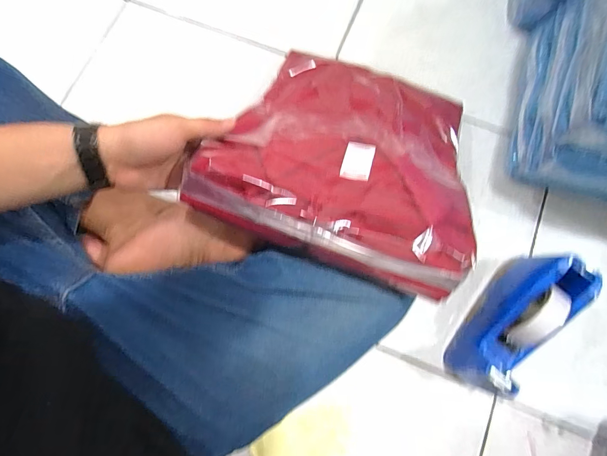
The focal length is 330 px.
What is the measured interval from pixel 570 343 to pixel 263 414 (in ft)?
1.479

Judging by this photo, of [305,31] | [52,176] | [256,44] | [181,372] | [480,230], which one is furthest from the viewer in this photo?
[305,31]

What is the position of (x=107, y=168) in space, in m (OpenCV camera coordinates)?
(-0.181, -0.055, 0.306)

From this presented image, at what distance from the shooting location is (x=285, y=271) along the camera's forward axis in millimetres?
351

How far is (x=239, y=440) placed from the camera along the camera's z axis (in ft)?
1.126

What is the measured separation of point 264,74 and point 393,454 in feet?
2.155

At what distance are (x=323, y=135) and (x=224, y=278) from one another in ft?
0.659

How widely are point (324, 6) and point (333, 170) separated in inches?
25.31

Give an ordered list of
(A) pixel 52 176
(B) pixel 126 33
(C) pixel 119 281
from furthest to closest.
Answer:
(B) pixel 126 33 → (C) pixel 119 281 → (A) pixel 52 176

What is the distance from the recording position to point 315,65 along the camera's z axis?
51.8 cm

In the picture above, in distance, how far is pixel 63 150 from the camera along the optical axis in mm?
287

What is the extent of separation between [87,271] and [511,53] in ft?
2.366

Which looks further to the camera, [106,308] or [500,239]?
[500,239]

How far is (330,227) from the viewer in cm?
30.5

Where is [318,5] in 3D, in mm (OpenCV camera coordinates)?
(37, -536, 797)

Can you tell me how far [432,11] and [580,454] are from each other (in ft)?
2.376

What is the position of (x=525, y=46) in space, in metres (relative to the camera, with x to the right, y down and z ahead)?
(0.388, -0.318, 0.580)

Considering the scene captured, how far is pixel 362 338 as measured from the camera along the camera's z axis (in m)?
0.352

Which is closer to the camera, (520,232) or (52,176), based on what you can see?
(52,176)

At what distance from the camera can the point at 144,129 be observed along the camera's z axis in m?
0.302

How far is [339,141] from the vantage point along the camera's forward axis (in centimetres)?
38.1

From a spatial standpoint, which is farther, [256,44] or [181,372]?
[256,44]

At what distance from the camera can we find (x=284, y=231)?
1.039 ft
